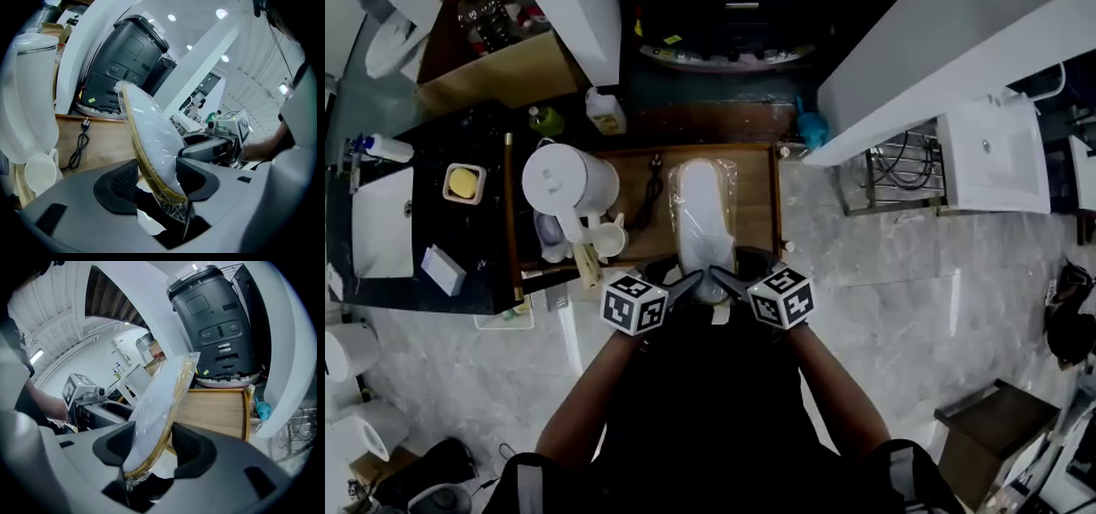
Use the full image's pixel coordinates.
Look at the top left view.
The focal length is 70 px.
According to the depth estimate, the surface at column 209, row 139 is 131 millimetres from the camera.
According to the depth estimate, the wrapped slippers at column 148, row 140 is 102 millimetres from the camera.
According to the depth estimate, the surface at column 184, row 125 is 820 millimetres from the camera.
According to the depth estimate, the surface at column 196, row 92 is 5389 millimetres from the camera.
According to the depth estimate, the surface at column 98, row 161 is 188 millimetres from the camera.
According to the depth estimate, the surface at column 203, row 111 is 4630 millimetres from the camera.
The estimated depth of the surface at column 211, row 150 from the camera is 107 millimetres.
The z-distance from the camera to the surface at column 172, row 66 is 863 millimetres.
